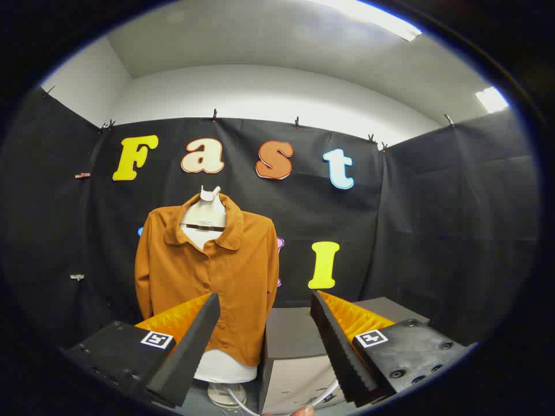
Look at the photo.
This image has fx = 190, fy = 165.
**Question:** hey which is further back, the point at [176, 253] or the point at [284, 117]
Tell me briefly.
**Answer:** I think the point at [284, 117].

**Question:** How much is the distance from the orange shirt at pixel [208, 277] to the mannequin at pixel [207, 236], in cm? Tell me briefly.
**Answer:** Roughly 13.6 centimeters in a straight line.

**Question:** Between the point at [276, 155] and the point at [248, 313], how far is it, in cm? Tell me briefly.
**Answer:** roughly 87.6 centimeters

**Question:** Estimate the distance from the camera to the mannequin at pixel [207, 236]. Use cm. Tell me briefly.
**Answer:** Around 49.9 centimeters.

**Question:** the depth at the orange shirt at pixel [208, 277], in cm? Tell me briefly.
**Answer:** That's 46.9 centimeters.

